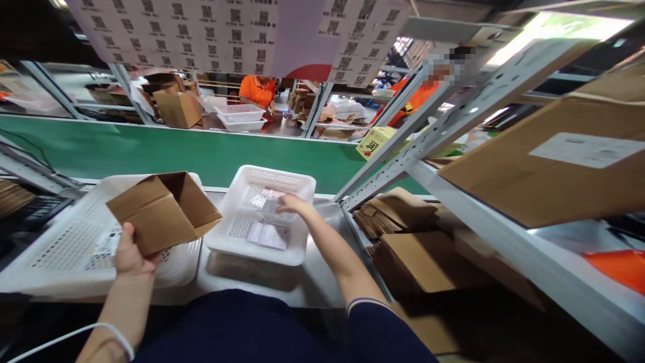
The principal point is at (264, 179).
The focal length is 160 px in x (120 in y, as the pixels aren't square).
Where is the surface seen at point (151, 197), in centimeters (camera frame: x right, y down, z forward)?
(-19.4, 4.0, 27.3)

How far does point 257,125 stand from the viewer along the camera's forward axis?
151.0 cm

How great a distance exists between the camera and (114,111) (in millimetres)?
1589

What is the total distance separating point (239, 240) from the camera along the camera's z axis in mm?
571

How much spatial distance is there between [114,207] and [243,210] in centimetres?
41.3

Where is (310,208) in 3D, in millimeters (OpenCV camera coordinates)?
(126, 105, 436)

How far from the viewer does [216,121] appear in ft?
6.086

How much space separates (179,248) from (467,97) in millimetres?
860

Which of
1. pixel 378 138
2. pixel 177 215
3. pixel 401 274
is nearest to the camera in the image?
pixel 177 215

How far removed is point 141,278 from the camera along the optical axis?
27.9 cm

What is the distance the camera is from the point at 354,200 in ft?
2.605

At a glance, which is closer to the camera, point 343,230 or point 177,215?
point 177,215

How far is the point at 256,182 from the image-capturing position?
2.343 feet

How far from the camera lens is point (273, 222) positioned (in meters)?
0.622

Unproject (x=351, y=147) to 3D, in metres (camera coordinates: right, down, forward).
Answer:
(0.786, -0.382, 1.428)

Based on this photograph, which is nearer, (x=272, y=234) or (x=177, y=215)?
(x=177, y=215)

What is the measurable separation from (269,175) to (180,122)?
1.293 metres

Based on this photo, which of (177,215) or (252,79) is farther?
(252,79)

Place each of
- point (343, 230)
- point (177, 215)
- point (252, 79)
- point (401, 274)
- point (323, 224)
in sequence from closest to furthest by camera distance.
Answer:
point (177, 215) → point (323, 224) → point (401, 274) → point (343, 230) → point (252, 79)

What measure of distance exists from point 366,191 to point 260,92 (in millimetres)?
1642

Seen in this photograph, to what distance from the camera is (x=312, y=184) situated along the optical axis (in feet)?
2.020

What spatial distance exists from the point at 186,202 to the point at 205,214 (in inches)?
2.16

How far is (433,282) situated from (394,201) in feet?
1.139
